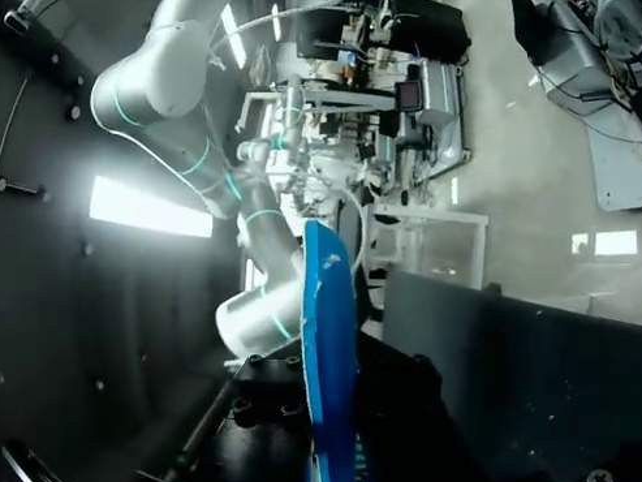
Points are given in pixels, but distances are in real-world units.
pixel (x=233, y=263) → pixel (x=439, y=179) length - 3487 millimeters
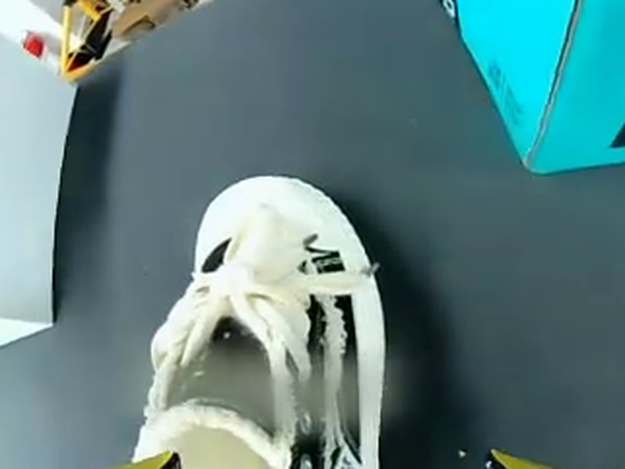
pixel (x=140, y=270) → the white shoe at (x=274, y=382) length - 196 millimeters
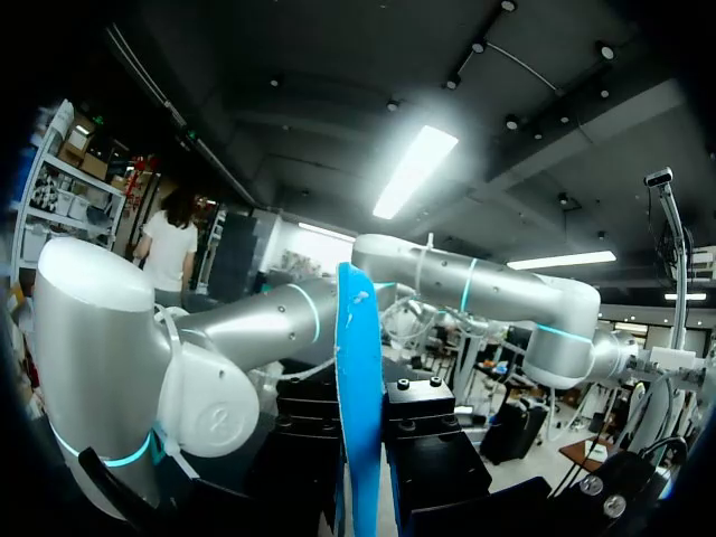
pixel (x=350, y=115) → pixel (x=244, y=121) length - 1528 millimeters
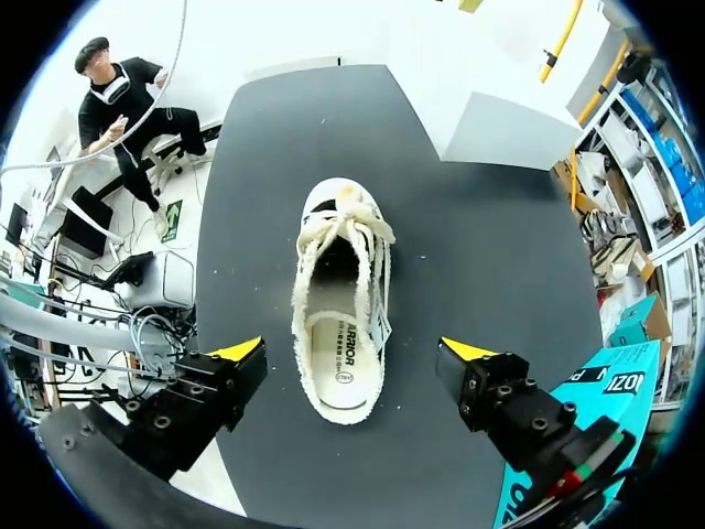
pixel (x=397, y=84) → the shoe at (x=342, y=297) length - 488 millimeters
